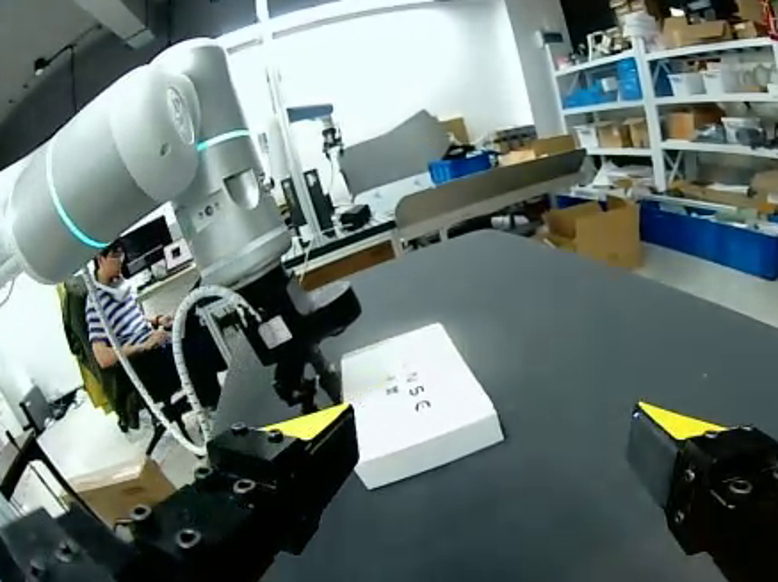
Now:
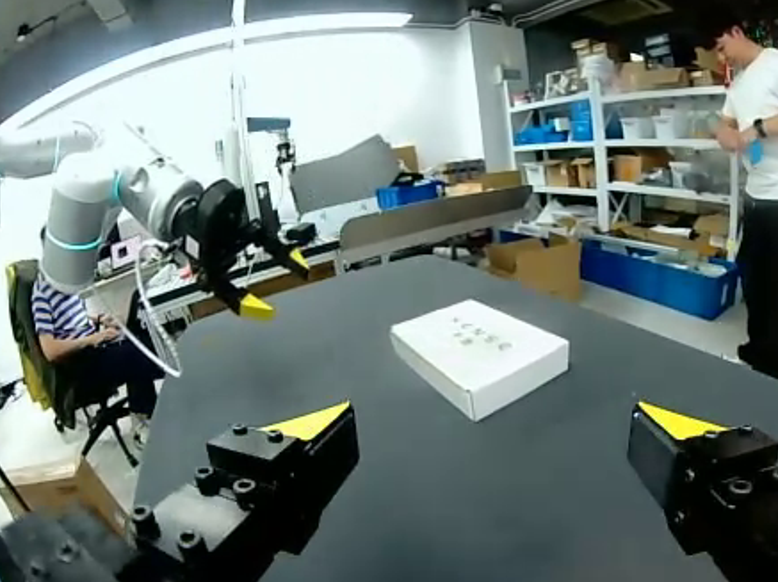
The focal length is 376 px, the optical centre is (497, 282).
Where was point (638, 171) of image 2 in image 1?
[691, 128]
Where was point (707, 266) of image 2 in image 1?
[766, 224]
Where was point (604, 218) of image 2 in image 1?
[660, 177]
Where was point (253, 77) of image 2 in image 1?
[289, 68]
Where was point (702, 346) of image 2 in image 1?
[759, 311]
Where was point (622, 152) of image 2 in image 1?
[673, 109]
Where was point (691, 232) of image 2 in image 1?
[749, 189]
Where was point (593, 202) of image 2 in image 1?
[648, 161]
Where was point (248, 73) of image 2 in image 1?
[282, 65]
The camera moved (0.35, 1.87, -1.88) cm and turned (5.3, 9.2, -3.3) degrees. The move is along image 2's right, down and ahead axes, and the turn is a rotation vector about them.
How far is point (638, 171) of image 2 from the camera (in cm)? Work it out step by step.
In image 1: (691, 128)
Lens distortion: too large to triangulate
Depth by eye ≈ 267.5 cm
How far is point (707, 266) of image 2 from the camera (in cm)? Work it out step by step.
In image 1: (766, 224)
Lens distortion: too large to triangulate
Depth by eye ≈ 211.7 cm
